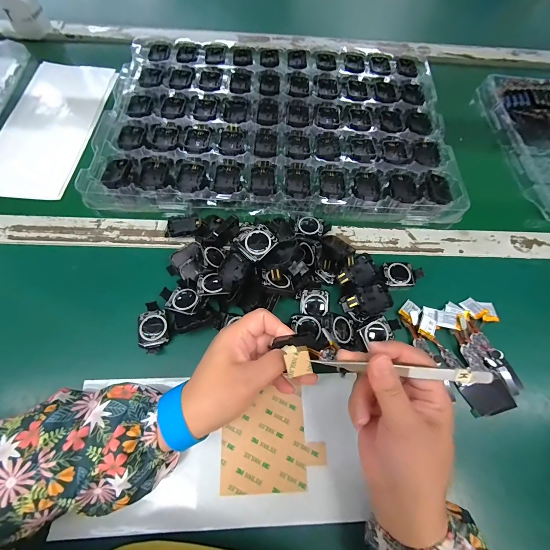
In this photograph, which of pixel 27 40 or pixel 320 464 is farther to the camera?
pixel 27 40

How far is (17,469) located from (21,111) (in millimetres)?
531

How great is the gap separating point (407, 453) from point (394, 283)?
0.20m

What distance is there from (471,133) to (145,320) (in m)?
0.62

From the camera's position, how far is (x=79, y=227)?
364 mm

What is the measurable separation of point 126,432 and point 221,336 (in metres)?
0.10

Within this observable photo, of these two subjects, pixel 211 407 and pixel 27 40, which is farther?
pixel 27 40

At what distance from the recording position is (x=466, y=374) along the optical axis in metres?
0.20

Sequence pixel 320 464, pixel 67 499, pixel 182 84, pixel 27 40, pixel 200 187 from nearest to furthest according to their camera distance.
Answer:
pixel 67 499 < pixel 320 464 < pixel 200 187 < pixel 182 84 < pixel 27 40

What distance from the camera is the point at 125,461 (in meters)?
0.20

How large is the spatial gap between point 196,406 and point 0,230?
0.36 metres

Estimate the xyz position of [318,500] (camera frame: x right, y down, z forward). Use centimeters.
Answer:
(4.0, 20.6, 25.6)

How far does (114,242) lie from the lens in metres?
0.36

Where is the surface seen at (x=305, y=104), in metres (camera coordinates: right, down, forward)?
(0.048, -0.265, 0.435)

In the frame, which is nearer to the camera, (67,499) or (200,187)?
(67,499)

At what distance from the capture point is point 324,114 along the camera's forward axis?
42.9 centimetres

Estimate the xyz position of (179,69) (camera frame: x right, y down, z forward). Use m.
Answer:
(-0.154, -0.331, 0.452)

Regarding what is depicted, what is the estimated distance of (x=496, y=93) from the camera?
0.49 metres

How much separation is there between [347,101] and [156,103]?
0.963ft

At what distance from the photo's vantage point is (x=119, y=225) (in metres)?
0.37

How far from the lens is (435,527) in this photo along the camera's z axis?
0.624 ft

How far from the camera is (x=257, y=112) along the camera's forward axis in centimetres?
42.2

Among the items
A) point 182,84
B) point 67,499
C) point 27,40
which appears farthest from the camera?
point 27,40
